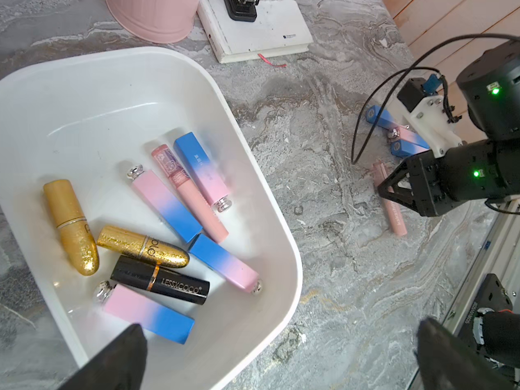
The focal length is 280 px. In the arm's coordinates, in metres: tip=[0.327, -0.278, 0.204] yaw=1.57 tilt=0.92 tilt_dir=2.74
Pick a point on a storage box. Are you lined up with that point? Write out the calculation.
Storage box: at (22, 94)
Where the gripper would land if it went straight down: (191, 302)
Gap right in the image ≈ -0.133 m
Gap up in the image ≈ 0.129 m
Image right, in the arm's axes = (cos(yaw), sin(yaw)) = (cos(1.57), sin(1.57)) = (0.001, 1.000)
Image up, in the arm's axes = (-sin(yaw), cos(yaw)) = (-1.000, 0.001)
Move = gap right × image right + gap up × image up = -0.133 × (0.001, 1.000) + 0.129 × (-1.000, 0.001) = (-0.129, -0.133) m
New position = tip + move = (0.327, -0.278) + (-0.129, -0.133) = (0.198, -0.411) m
Distance to move = √((-0.129)² + (-0.133)²) = 0.185 m
Lined up (within 0.02 m)? 0.185 ≥ 0.02, so no
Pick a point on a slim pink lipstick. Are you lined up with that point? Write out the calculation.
Slim pink lipstick: at (393, 213)
Where the gripper would land if it went straight down: (191, 302)
Gap right in the image ≈ 0.274 m
Gap up in the image ≈ 0.102 m
Image right, in the arm's axes = (cos(yaw), sin(yaw)) = (cos(1.57), sin(1.57)) = (0.001, 1.000)
Image up, in the arm's axes = (-sin(yaw), cos(yaw)) = (-1.000, 0.001)
Move = gap right × image right + gap up × image up = 0.274 × (0.001, 1.000) + 0.102 × (-1.000, 0.001) = (-0.102, 0.274) m
New position = tip + move = (0.327, -0.278) + (-0.102, 0.274) = (0.225, -0.004) m
Distance to move = √((-0.102)² + 0.274²) = 0.292 m
Lined up (within 0.02 m)? 0.292 ≥ 0.02, so no
